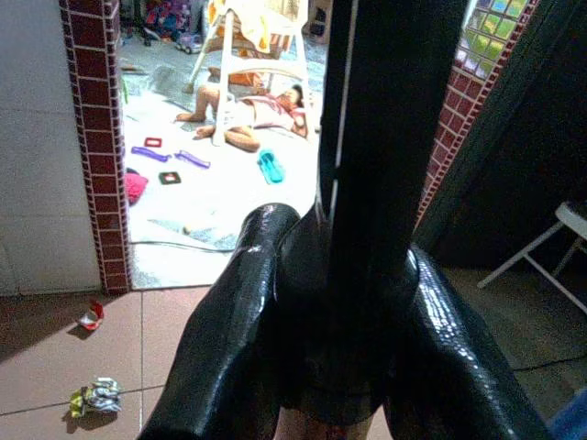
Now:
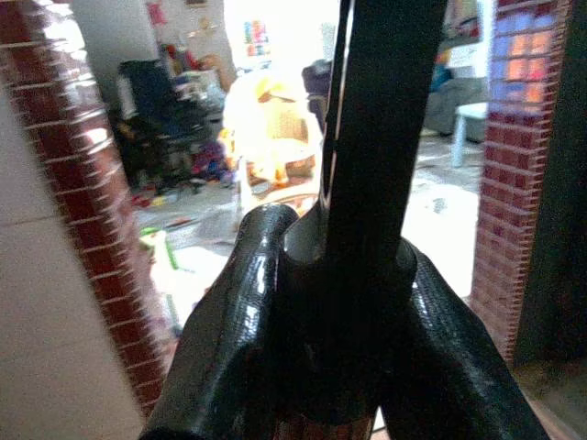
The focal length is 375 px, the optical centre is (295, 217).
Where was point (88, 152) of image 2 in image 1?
out of view
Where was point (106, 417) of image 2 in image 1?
[54, 200]
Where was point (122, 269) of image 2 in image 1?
[104, 51]
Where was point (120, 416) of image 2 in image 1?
[67, 202]
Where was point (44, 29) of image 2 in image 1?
out of view
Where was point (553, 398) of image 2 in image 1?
hidden
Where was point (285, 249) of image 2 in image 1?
on the gripper
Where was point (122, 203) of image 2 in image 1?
out of view
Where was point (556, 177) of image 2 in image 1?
[495, 106]
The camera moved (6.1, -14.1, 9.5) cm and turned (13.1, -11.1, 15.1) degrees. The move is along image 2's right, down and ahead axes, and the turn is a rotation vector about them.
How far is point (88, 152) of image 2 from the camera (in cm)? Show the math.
Same point in image 1: out of view, so can't triangulate
Depth by eye ≈ 57.1 cm
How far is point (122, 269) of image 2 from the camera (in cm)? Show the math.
Same point in image 1: (104, 51)
Lens distortion: small
With the camera's turn undone = (104, 51) rotated by (-13.1, 11.1, -15.1) degrees = (175, 192)
Parallax in y = 192 − 269 = -77 px
Pixels from centre = 192 − 217 = -25 px
Depth = (focal length × move down − pixels from centre × move ahead) / parallax = (375 × (-14.1) − (-25) × 9.5) / (-77) = (-5287.5 − (-237.5)) / (-77) = -5050 / (-77) = 65.6 cm
